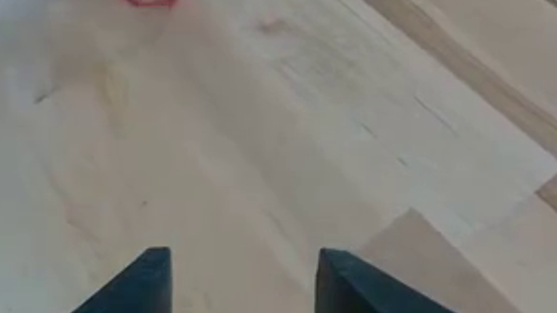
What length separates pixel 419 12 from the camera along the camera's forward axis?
23.5 cm

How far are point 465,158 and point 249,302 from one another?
0.08 meters

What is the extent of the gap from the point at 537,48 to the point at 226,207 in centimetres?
11.9

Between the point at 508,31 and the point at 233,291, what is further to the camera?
the point at 508,31

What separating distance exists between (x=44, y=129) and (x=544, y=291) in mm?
178

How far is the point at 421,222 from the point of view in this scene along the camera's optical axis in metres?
0.20

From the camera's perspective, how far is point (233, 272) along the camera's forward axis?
19.8 cm

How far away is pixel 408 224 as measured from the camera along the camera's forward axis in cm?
20.0

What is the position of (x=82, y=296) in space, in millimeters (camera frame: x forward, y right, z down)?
(199, -65, 47)

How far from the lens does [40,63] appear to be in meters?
0.24

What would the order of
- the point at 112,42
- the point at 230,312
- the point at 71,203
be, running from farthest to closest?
the point at 112,42 > the point at 71,203 > the point at 230,312

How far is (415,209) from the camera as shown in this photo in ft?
0.66

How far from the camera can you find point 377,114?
218 mm

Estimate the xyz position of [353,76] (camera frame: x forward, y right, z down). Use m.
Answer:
(0.226, 0.026, -0.028)

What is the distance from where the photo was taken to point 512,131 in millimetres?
211

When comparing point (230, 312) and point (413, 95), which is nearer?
point (230, 312)

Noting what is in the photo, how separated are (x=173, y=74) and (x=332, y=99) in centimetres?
6.1

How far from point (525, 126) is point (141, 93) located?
0.438ft

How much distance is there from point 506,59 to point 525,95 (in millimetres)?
15

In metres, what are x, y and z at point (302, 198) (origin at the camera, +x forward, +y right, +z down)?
(0.207, 0.007, 0.014)

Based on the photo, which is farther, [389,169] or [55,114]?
[55,114]

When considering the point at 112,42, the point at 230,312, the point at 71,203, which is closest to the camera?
the point at 230,312

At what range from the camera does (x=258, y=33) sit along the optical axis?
23.8cm
